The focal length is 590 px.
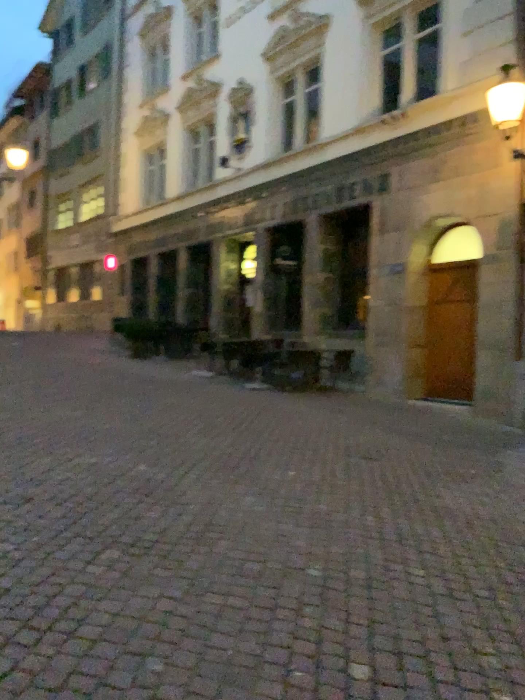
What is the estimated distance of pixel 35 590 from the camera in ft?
8.63

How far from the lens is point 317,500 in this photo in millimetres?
4328

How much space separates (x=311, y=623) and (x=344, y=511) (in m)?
1.59

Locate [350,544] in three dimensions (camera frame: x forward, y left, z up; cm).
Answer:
(355, -54, -122)

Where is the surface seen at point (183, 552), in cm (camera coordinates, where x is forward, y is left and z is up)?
(318, 42, -114)

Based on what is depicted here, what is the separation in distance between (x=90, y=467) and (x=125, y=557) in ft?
5.34

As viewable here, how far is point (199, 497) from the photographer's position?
162 inches

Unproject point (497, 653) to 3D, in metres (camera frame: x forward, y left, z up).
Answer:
(2.52, -1.01, -1.33)

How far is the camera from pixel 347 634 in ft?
8.36

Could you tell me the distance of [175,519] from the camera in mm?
3646

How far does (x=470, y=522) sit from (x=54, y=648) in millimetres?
2973

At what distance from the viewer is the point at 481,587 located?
3.12m

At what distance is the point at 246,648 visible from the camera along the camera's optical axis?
2361mm

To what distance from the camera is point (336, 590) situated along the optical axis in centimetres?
293

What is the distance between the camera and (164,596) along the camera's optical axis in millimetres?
2693
